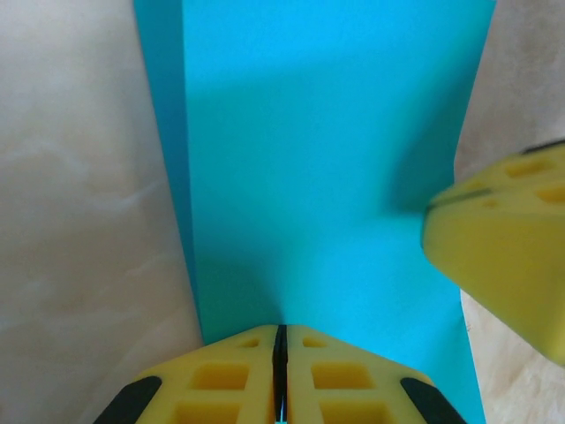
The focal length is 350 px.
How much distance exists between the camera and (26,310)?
6.4cm

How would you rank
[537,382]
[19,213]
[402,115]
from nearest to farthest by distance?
[19,213]
[402,115]
[537,382]

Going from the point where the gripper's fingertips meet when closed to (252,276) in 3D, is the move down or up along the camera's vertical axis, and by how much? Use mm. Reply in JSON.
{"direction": "up", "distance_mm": 19}

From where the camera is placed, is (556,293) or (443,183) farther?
(443,183)

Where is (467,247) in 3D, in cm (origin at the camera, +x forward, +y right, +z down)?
(8.4, 4.6, 0.8)

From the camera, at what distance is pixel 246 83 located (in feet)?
0.26

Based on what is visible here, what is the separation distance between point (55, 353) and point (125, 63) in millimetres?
58

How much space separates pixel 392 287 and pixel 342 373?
0.05 meters

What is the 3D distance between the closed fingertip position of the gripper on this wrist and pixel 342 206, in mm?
41

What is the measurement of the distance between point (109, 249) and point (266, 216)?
1.39 inches

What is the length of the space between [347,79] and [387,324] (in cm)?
7.7

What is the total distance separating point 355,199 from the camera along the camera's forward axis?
0.325 feet

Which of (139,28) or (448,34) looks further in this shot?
(448,34)

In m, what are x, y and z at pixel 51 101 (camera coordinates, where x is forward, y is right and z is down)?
(0.062, -0.041, -0.020)

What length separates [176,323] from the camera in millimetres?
79

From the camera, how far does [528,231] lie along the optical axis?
0.07m

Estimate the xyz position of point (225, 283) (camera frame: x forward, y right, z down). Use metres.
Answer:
(0.082, -0.012, 0.016)

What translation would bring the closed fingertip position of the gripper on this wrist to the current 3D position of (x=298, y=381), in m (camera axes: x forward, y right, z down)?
(-0.031, 0.003, -0.004)

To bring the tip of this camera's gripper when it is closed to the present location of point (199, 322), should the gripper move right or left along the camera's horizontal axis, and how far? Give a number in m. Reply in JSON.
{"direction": "left", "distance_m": 0.019}

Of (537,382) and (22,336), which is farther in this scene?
(537,382)

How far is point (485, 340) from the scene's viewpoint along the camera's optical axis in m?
0.15

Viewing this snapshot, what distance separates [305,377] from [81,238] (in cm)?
5.1

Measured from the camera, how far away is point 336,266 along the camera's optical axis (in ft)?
0.32

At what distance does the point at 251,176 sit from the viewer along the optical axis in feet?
0.27

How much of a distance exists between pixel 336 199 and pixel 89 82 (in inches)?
2.50

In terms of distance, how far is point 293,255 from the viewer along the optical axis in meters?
0.09

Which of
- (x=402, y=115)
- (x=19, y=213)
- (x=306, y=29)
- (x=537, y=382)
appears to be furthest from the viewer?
(x=537, y=382)
